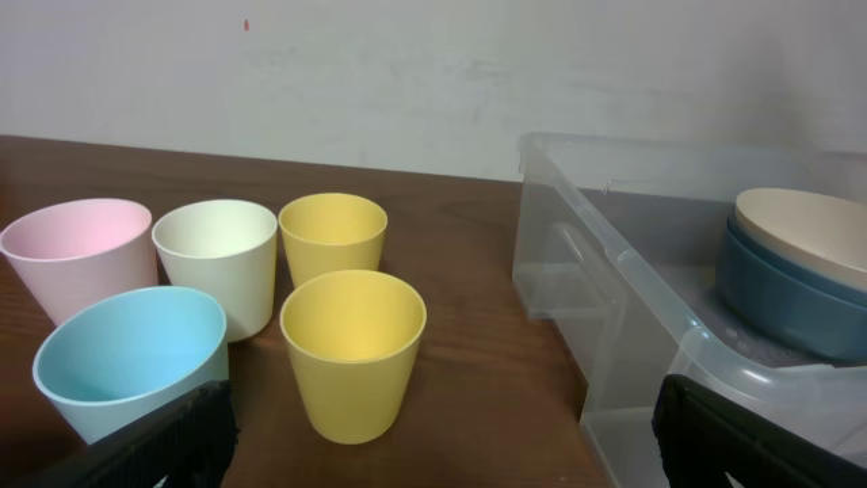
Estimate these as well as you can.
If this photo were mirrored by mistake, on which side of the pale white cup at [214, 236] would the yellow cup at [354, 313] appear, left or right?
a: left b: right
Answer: a
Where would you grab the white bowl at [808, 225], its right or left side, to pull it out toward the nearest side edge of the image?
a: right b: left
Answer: a
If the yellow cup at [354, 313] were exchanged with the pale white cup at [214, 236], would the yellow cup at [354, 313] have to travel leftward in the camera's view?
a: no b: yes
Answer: b
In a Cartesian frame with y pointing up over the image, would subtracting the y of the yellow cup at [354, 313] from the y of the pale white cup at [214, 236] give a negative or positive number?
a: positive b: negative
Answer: a
